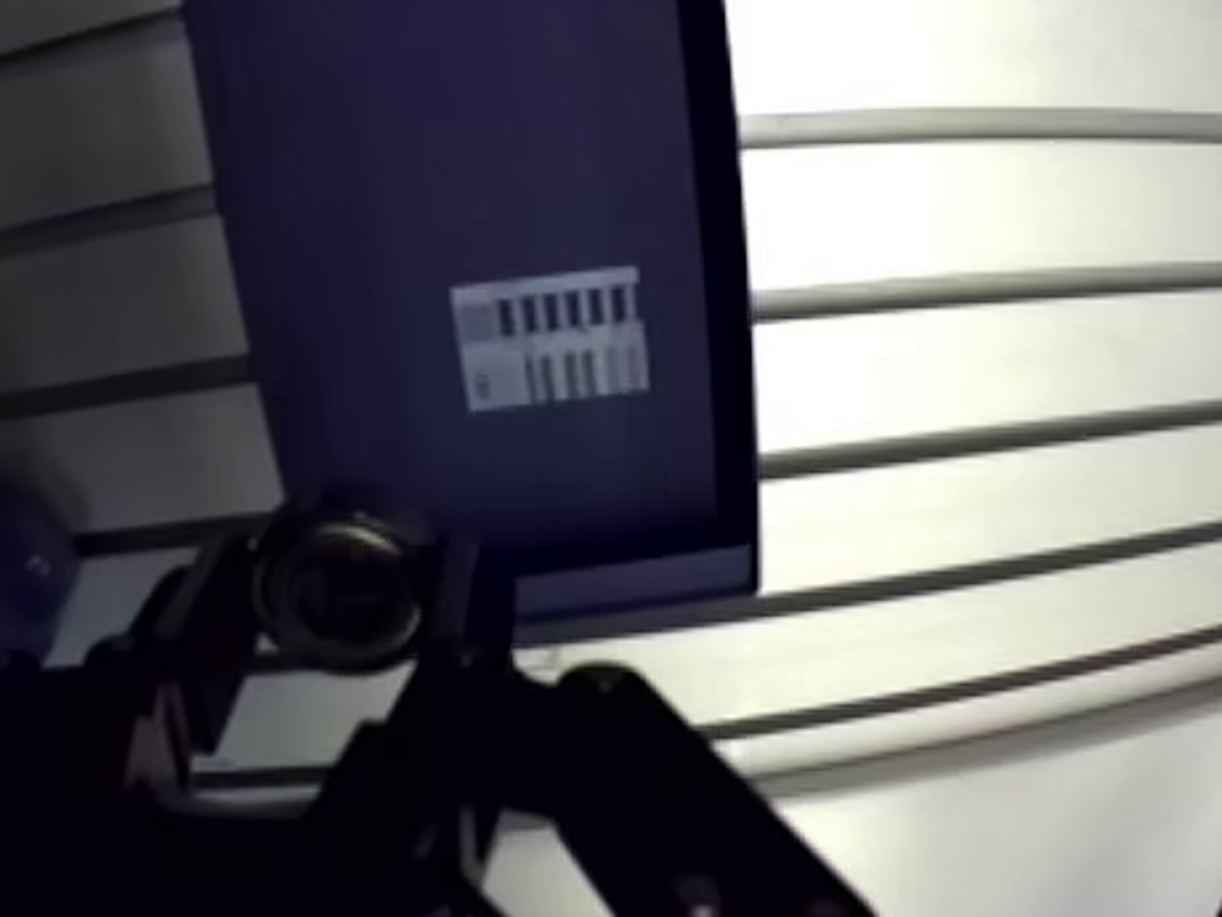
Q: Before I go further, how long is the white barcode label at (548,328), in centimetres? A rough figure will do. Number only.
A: 5
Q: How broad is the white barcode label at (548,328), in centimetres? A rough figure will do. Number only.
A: 3
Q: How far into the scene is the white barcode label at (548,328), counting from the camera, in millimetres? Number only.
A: 274
